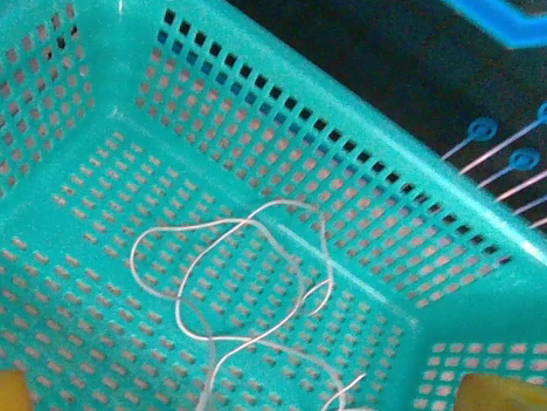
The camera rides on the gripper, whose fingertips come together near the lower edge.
Could you work out how far sideways the hand needs to shift to line up with the teal basket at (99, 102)?
Answer:
Maybe 3.7 inches left.
in the cam frame, jaws up or down toward the teal basket
Answer:
Up, in its own frame.
Report the depth value at the teal basket.
Answer:
Estimated at 11.8 inches.
